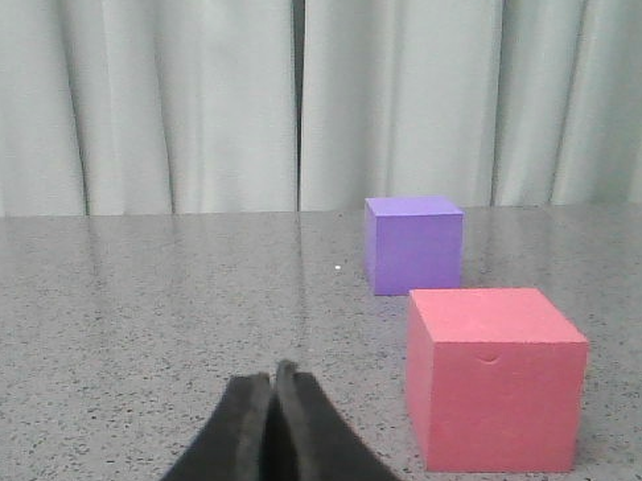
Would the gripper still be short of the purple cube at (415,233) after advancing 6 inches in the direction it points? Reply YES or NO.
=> YES
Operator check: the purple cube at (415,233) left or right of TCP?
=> The purple cube at (415,233)? right.
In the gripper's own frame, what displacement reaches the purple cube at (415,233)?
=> The gripper should go 10.6 centimeters to the right, 6.3 centimeters down and 33.4 centimeters forward.
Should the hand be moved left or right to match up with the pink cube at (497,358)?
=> Going by the photo, right.
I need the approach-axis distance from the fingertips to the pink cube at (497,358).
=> Estimated 13.1 centimeters.
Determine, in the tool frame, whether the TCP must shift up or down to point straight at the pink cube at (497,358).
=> For pointing at the pink cube at (497,358), the required vertical shift in gripper coordinates is down.
